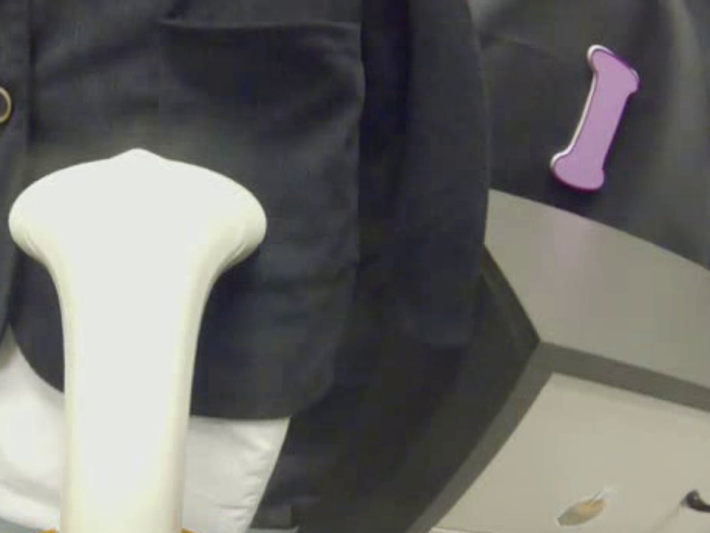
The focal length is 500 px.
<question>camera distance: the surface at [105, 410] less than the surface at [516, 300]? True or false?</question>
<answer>True</answer>
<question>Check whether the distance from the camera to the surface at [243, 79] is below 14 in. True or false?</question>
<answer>True</answer>
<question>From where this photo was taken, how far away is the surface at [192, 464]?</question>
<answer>~9.7 in</answer>
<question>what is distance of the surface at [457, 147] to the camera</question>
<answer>~10.1 in</answer>
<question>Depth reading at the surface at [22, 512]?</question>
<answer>~10.4 in</answer>
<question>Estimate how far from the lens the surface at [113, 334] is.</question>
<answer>~4.5 in</answer>
